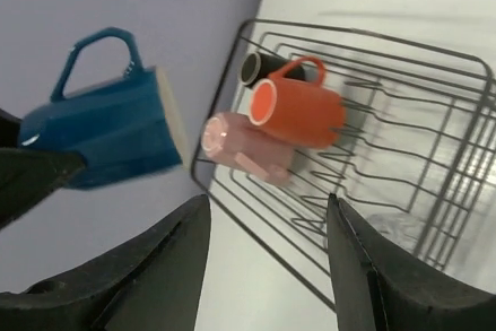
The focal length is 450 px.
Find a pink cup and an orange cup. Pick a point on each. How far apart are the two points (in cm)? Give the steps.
Pink cup: pixel (232, 142), depth ≈ 57.8 cm
Orange cup: pixel (302, 114), depth ≈ 53.2 cm
Offset in the image plane ≈ 9.5 cm
Depth offset = 57.8 − 53.2 = 4.6 cm
Straight-line distance = √(offset in the image plane² + depth offset²) = √(9.5² + 4.6²) = 10.6 cm
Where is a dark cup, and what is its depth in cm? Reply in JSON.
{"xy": [259, 64], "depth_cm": 60.3}
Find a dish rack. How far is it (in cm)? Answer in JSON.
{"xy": [412, 157], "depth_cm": 50.5}
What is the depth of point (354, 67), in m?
0.61
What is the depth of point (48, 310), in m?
0.05
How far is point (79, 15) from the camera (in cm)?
69.6
